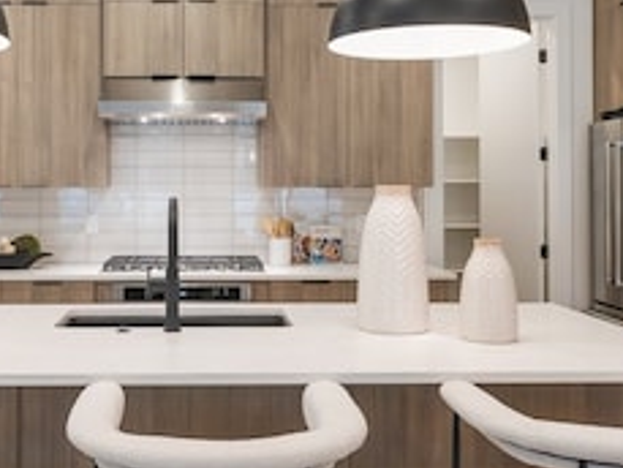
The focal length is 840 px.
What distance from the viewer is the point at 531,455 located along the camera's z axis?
5.81ft

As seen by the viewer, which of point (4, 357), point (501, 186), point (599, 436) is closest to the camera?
point (599, 436)

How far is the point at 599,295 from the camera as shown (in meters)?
4.95

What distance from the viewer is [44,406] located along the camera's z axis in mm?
2207

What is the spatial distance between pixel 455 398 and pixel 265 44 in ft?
9.97

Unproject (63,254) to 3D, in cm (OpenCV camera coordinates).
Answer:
(-145, 11, 475)

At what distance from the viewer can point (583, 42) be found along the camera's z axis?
5065 mm

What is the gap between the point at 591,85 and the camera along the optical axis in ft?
16.7

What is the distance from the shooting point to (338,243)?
482 cm

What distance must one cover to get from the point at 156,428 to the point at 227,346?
302mm

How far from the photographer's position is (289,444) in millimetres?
1504

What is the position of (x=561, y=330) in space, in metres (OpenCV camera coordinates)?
(0.71, 0.27, 2.52)

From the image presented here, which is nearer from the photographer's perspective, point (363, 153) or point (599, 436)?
point (599, 436)

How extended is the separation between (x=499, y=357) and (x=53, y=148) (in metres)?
3.00

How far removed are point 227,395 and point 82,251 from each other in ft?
9.10

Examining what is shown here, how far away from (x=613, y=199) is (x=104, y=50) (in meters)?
2.86

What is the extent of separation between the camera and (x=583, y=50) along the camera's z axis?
507 centimetres

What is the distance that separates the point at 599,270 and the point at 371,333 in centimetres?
288

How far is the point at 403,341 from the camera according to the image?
233 cm

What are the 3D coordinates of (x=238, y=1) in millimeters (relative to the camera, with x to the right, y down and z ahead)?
(-403, -1247, 4386)

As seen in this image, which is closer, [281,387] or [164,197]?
[281,387]

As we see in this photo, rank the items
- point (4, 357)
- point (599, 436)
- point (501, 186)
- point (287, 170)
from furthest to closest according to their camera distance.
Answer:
1. point (501, 186)
2. point (287, 170)
3. point (4, 357)
4. point (599, 436)
